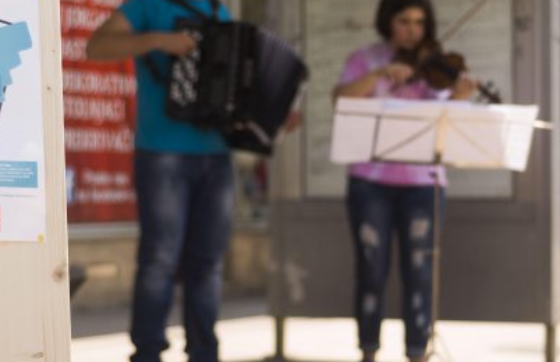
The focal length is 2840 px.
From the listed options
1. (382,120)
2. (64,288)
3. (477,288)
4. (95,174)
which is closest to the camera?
(64,288)

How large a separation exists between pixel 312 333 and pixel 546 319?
360 cm

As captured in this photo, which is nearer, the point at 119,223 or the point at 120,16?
the point at 120,16

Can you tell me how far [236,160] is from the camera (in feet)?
70.9

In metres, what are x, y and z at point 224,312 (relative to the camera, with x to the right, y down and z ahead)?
(-0.37, 0.89, 19.25)

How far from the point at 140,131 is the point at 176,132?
8.6 inches

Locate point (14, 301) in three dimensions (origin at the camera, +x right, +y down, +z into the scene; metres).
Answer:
(-0.66, 0.30, 7.05)

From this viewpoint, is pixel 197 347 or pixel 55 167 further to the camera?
pixel 197 347

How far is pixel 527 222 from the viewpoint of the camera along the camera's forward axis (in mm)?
13749

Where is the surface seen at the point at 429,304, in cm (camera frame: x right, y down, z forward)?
(68, 56, 1290)

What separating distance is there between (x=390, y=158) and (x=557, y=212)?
2.45 meters

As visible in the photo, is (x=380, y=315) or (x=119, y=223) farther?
(x=119, y=223)

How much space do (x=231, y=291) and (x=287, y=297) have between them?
648 centimetres

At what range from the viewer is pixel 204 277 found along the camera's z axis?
504 inches

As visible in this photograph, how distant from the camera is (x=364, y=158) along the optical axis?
451 inches

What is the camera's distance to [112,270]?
19153 mm

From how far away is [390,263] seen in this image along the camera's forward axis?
45.2 ft

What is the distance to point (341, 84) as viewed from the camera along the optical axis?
1285 cm

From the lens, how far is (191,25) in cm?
1236

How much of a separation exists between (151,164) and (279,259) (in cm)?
243

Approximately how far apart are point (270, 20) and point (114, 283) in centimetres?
479

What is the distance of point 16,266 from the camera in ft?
23.2

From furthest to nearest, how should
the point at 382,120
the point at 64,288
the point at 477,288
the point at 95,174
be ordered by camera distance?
the point at 95,174
the point at 477,288
the point at 382,120
the point at 64,288
